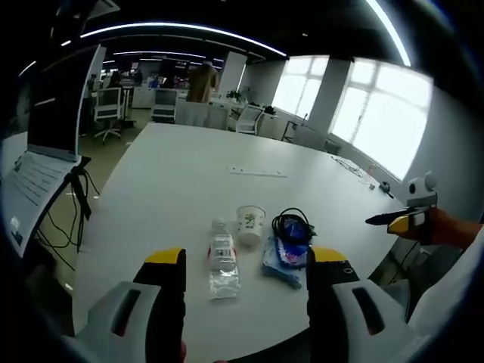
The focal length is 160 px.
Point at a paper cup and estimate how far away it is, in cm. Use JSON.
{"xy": [251, 215], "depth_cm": 36.2}
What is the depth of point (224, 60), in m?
4.893
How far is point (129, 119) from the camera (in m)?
3.085
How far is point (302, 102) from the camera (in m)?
3.414
